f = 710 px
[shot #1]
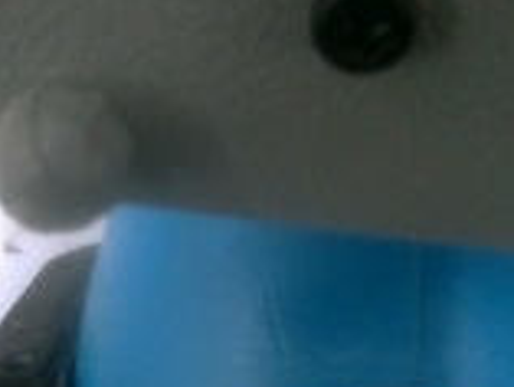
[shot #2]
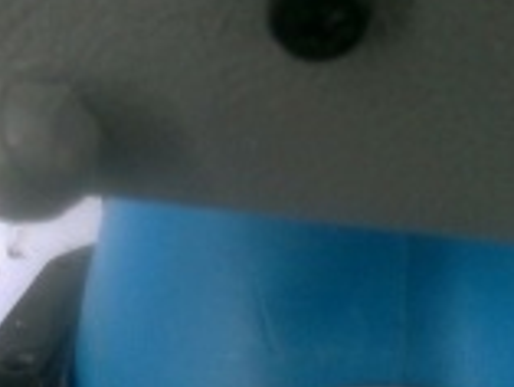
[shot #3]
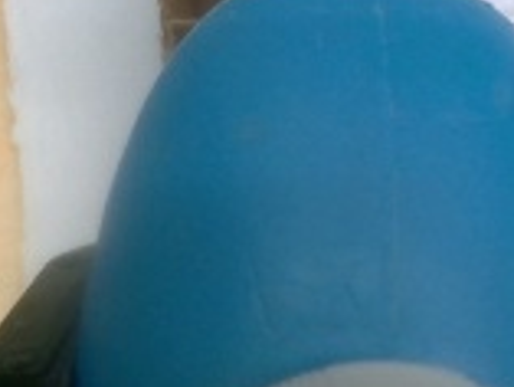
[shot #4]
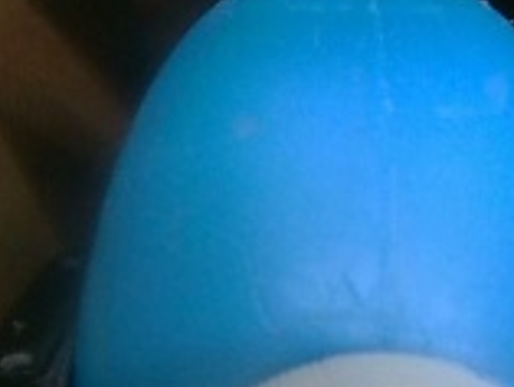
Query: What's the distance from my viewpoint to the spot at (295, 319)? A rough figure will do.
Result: Approximately 7 cm
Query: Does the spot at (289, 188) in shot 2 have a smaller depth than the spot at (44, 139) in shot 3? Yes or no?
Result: Yes
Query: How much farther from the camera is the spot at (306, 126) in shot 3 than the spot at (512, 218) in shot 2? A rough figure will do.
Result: 2 cm
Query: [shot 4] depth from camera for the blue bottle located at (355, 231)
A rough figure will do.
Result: Approximately 7 cm
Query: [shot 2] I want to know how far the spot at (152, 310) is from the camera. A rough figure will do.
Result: Approximately 8 cm
